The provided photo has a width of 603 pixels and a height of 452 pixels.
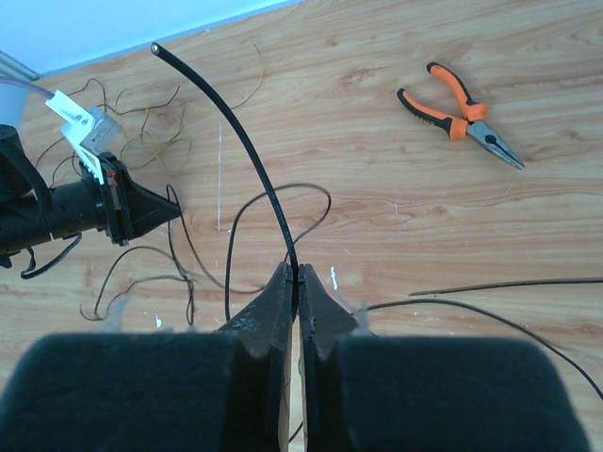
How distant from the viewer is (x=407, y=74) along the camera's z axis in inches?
17.36

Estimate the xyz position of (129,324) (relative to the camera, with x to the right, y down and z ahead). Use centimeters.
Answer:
(-23.8, 14.2, 51.2)

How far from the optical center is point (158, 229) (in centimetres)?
53.6

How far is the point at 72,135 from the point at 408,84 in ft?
1.24

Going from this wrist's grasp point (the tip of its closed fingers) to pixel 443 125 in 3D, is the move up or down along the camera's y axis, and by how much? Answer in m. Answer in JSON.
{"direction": "up", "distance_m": 0.124}

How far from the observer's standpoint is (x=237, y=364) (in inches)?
1.46

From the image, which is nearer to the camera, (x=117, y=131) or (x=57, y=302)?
(x=117, y=131)

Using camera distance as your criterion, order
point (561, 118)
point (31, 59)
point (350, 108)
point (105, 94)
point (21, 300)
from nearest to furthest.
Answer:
point (561, 118) → point (350, 108) → point (21, 300) → point (105, 94) → point (31, 59)

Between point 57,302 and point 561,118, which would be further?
point 57,302

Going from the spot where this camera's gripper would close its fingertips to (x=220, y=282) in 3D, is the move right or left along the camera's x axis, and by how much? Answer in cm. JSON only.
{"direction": "left", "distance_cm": 9.3}

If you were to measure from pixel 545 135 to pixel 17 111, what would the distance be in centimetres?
99.6

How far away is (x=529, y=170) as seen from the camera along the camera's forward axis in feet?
1.18

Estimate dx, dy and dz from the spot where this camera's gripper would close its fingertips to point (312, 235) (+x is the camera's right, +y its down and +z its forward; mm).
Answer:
(22, -5, 286)

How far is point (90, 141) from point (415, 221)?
13.82 inches

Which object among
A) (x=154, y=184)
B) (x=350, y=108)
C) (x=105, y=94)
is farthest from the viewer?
(x=105, y=94)

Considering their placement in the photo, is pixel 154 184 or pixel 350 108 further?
pixel 154 184

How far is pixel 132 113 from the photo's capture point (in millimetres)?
633

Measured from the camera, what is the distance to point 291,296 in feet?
0.36

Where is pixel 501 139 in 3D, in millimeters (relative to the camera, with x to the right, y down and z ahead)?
(201, -83, 360)

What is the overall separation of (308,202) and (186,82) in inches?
12.68

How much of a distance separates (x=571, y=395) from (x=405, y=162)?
0.859 ft

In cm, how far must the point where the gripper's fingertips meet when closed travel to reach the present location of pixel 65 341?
11.7

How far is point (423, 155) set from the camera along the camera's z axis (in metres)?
0.41

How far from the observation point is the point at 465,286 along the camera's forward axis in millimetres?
355

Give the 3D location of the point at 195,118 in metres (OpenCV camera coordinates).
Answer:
(-0.160, -0.164, 0.567)

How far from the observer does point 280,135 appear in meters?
0.49
